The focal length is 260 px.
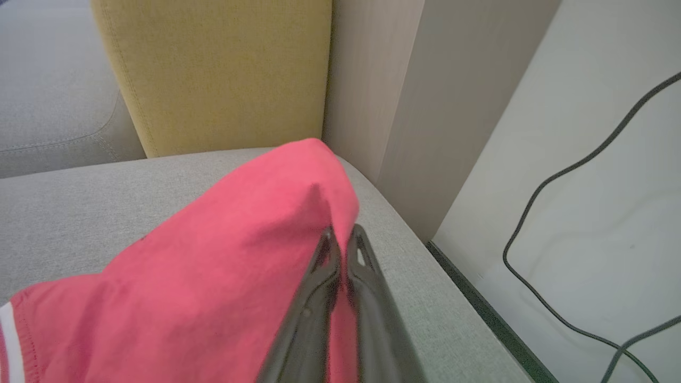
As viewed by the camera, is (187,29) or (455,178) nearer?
(187,29)

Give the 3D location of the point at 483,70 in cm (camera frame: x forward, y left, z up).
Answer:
(33.7, -18.7, 18.7)

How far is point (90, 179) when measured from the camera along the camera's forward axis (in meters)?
0.268

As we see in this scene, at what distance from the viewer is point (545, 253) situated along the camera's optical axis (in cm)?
41.1

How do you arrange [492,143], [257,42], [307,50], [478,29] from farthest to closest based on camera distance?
[492,143], [307,50], [257,42], [478,29]

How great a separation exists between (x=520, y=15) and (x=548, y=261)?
35.1cm

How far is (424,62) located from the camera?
304 mm

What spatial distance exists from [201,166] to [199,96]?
11.4 cm

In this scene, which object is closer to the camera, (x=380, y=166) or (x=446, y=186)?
(x=380, y=166)

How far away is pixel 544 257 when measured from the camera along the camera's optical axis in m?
0.412

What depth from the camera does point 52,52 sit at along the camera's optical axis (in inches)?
17.88

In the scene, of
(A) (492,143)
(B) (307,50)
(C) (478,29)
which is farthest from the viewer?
(A) (492,143)

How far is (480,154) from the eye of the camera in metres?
0.463

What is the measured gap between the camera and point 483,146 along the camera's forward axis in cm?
44.9

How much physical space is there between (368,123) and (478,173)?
238 millimetres

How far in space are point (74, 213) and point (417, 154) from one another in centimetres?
40.5

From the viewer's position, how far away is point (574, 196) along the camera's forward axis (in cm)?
36.6

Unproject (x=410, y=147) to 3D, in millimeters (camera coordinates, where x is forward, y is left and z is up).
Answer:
(383, -103, 96)

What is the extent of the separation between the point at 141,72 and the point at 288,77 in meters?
0.188

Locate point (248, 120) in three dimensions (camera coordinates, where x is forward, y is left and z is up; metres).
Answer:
(0.404, 0.143, 0.144)

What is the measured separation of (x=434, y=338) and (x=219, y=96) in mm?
391

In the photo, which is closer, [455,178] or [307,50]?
[307,50]

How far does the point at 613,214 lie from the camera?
329 millimetres
